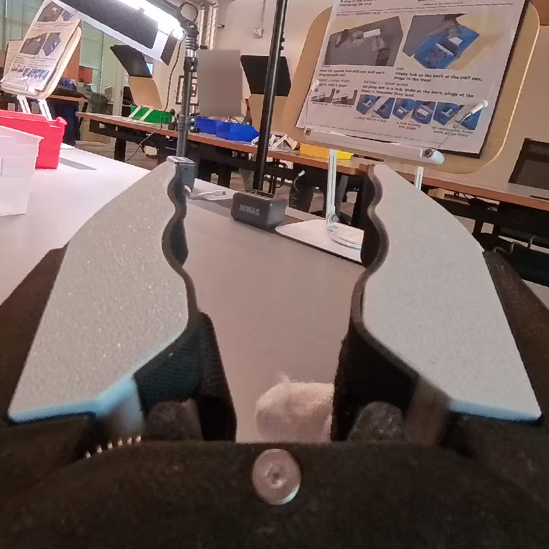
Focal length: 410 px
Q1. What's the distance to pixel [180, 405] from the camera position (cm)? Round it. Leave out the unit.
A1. 7

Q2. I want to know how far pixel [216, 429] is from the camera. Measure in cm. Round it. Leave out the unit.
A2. 24

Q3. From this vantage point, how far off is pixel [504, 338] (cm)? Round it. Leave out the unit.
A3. 8

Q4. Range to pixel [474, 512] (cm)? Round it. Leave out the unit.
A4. 5

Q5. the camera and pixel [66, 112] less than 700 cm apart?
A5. Yes.

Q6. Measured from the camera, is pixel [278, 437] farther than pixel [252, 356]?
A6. No.

